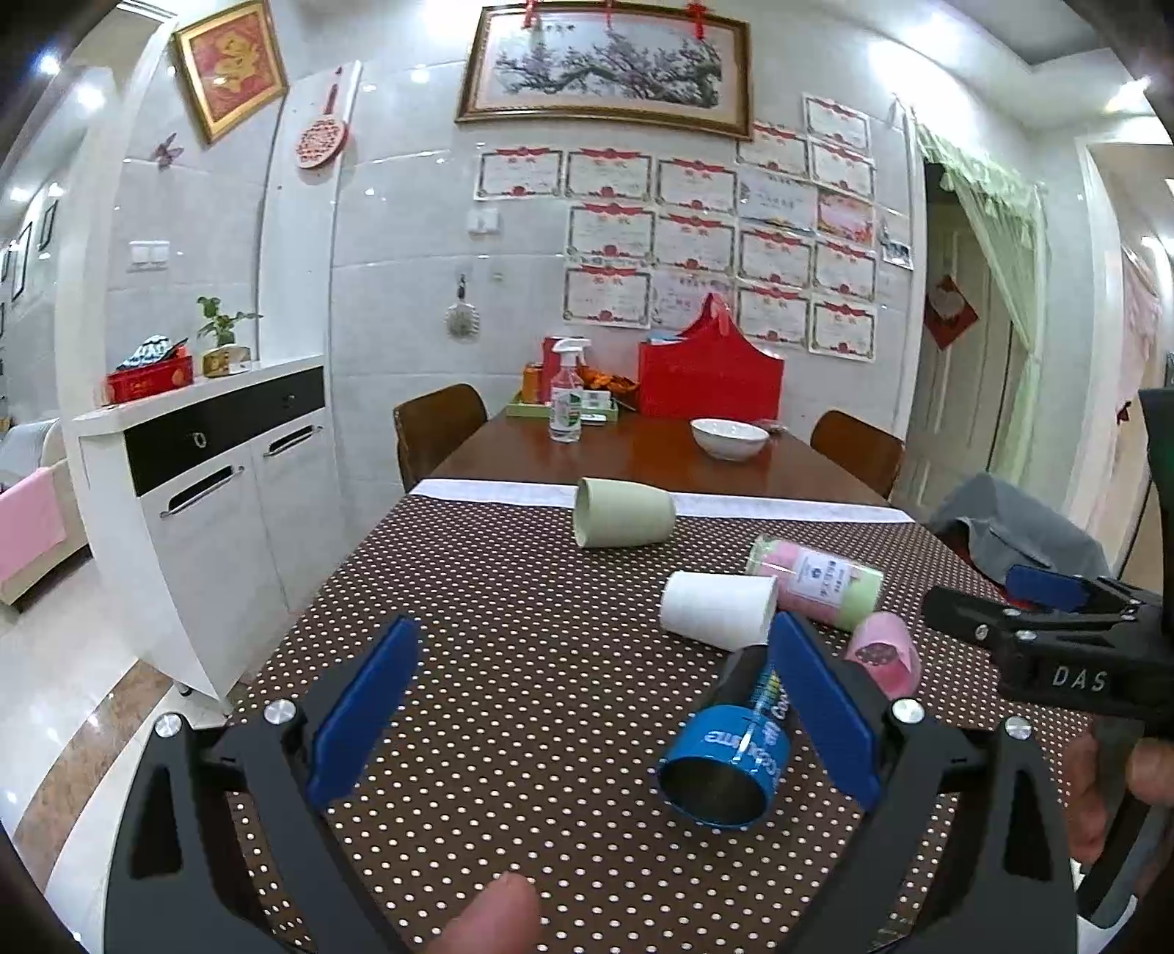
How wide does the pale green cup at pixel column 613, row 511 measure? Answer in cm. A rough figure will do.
Approximately 7 centimeters

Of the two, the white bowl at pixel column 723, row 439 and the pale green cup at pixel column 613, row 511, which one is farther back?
The white bowl

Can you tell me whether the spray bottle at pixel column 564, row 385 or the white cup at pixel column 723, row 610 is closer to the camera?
The white cup

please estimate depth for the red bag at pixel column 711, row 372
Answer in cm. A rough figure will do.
Approximately 120 centimeters

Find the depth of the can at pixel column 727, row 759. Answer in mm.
Approximately 186 millimeters

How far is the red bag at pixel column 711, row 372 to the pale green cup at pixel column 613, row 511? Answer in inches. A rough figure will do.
Approximately 33 inches

